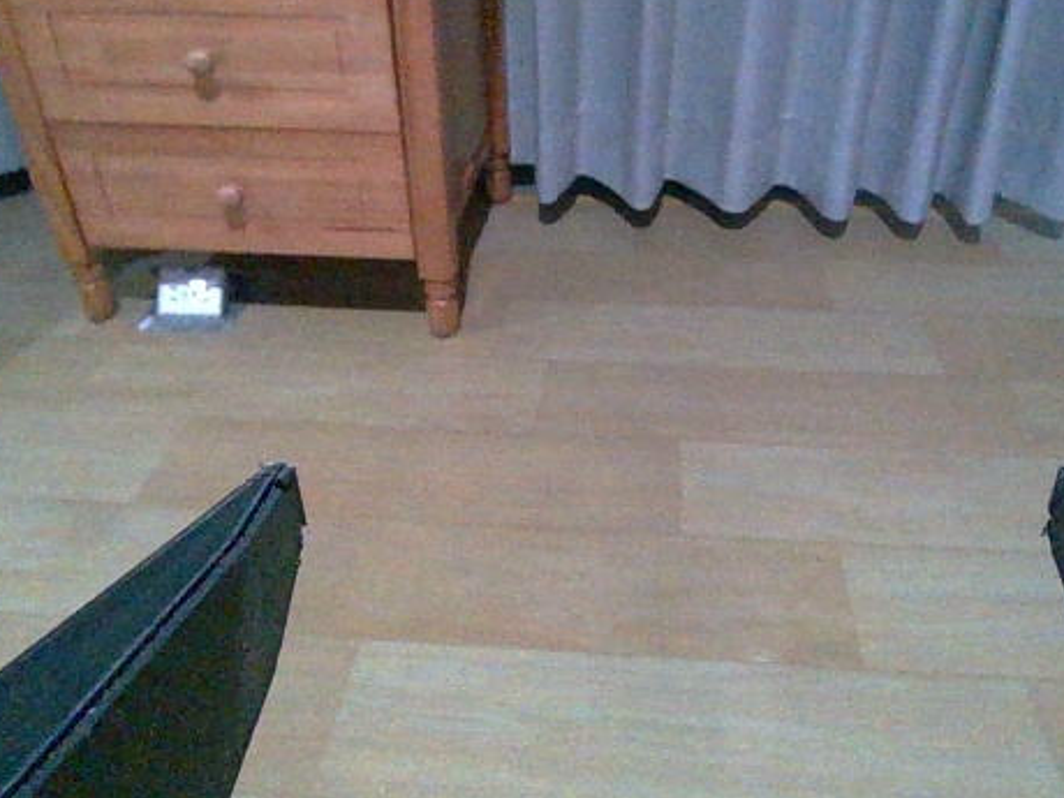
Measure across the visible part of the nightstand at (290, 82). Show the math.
True span ≈ 53.9 cm
Edge pixels: (2, 84), (502, 81)
Span in pixels = √((502 − 2)² + (84 − 81)²) = 500 px
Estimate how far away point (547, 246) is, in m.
1.26
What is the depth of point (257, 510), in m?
0.09
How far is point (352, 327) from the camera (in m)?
1.09
